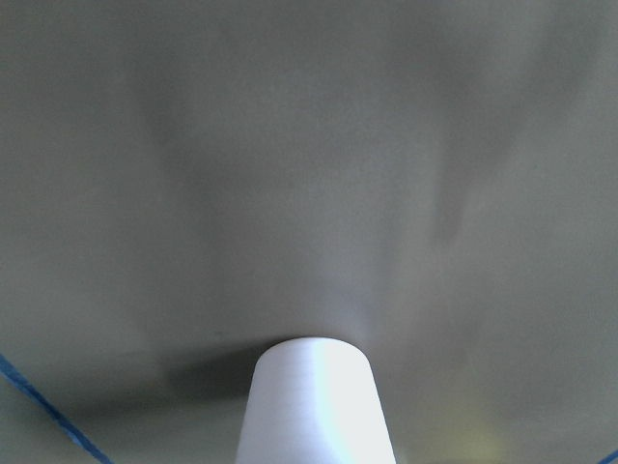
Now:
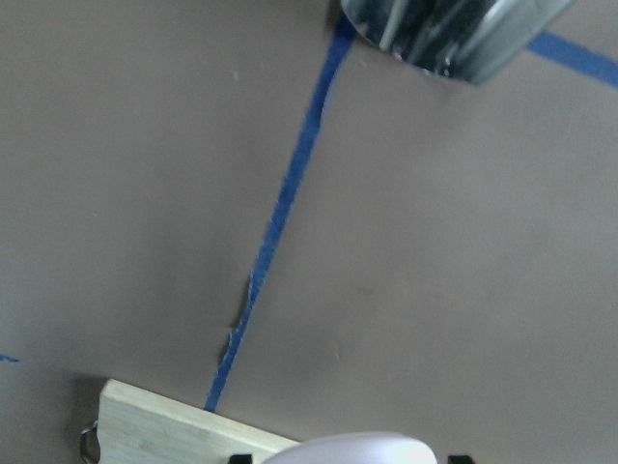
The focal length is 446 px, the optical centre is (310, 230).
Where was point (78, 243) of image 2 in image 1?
out of view
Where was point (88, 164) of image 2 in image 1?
out of view
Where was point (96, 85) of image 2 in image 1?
out of view
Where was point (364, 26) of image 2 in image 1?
out of view
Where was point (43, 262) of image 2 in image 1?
out of view
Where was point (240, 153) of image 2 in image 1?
out of view
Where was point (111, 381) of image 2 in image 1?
out of view
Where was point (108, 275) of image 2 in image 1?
out of view
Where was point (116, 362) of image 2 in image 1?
out of view
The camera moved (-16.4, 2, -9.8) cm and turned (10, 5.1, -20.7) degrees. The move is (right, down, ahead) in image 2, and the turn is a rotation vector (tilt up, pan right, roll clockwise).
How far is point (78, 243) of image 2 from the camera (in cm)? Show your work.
Match in image 1: out of view, so can't triangulate
Depth ≈ 31.2 cm
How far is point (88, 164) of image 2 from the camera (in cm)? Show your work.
Match in image 1: out of view, so can't triangulate
Depth ≈ 27.3 cm
